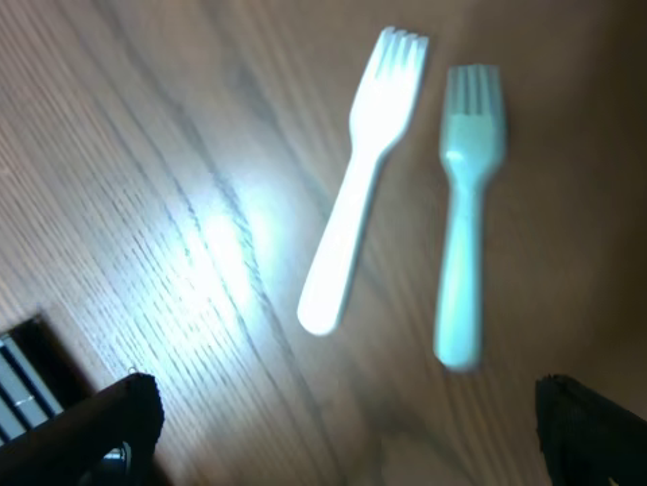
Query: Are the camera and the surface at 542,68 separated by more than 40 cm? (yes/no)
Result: no
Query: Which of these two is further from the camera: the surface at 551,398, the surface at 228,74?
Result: the surface at 228,74
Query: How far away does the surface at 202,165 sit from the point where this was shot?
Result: about 23.8 cm
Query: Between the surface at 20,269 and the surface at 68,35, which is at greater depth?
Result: the surface at 20,269
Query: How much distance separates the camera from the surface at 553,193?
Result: about 21.7 cm
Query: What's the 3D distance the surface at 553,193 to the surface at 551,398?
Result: about 16.0 cm
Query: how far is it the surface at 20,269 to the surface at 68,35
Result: about 14.0 cm
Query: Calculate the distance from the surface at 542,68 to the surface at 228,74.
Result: about 15.4 cm
